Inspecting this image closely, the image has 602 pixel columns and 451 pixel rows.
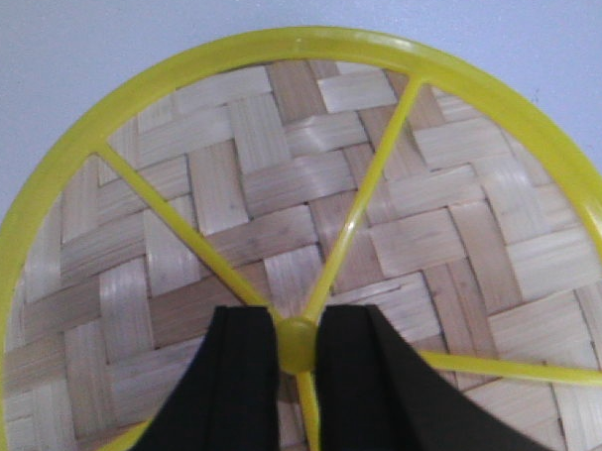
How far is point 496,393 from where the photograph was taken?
0.140 m

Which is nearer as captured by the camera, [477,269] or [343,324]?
[343,324]

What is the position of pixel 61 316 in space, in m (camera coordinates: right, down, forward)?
(-0.070, 0.027, 0.144)

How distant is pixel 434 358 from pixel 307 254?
46 mm

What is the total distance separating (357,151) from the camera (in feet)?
0.526

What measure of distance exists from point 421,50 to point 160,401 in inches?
5.55

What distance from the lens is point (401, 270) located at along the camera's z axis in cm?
14.8

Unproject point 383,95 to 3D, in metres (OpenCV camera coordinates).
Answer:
(0.029, -0.045, 0.170)

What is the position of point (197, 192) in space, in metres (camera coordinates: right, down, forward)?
(-0.033, -0.010, 0.154)

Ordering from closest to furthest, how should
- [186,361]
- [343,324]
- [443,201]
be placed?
1. [343,324]
2. [186,361]
3. [443,201]

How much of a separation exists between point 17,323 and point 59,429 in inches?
1.33

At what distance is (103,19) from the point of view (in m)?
0.322

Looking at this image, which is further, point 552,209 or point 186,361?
point 552,209

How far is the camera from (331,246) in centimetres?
14.7

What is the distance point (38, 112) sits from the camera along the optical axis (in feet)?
1.022

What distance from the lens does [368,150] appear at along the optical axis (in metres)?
0.161

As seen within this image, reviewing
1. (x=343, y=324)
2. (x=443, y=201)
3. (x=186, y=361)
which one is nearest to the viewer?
(x=343, y=324)

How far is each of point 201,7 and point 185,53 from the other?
17.8 centimetres

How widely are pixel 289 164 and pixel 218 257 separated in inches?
1.48

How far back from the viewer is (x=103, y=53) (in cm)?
31.8

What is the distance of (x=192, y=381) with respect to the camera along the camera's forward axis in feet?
0.286

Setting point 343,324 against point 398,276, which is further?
point 398,276
